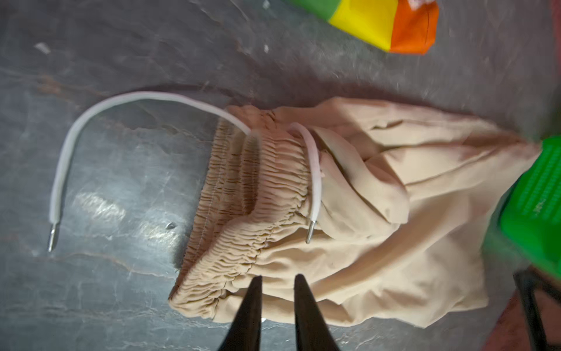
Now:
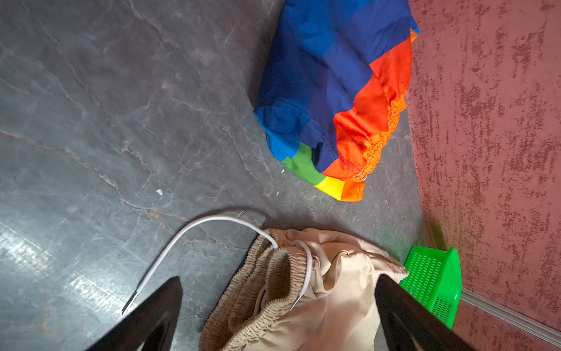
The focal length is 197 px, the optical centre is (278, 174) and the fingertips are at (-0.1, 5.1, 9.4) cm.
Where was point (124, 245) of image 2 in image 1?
[24, 136]
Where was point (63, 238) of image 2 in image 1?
out of view
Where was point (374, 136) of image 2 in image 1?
out of view
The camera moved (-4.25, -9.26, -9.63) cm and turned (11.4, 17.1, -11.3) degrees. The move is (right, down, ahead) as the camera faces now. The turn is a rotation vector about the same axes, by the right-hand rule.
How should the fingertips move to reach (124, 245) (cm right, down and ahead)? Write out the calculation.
Match in image 1: (24, 136)
Lens distortion: small
Without the rotation = (24, 136) rotated by (-11.4, -17.1, 11.3) degrees = (-187, 78)
Parallax in x = -187 - 124 = -311 px
Pixels from centre = -187 - 278 = -465 px
Depth = (focal length * move right - pixels from centre * move ahead) / parallax = (197 * (-4.25) - (-465) * (-9.63)) / (-311) = (-837.25 - 4477.95) / (-311) = -5315.2 / (-311) = 17.1 cm
Right of the camera ≈ -13.4 cm
Down from the camera ≈ 5.8 cm
Offset = (right, down, depth) - fingertips = (-13.4, 5.8, 17.1) - (-0.1, 5.1, 9.4) = (-13.3, 0.7, 7.7) cm
Would the fingertips close on that exact spot? no
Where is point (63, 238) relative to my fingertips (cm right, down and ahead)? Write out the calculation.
Match in image 1: out of view, so can't triangulate
Depth ≈ 14.7 cm
Right of the camera ≈ -16.1 cm
Down from the camera ≈ 4.5 cm
Offset = (right, down, depth) - fingertips = (-16.1, 4.5, 14.7) - (-0.1, 5.1, 9.4) = (-16.0, -0.6, 5.3) cm
Would the fingertips close on that exact spot? no
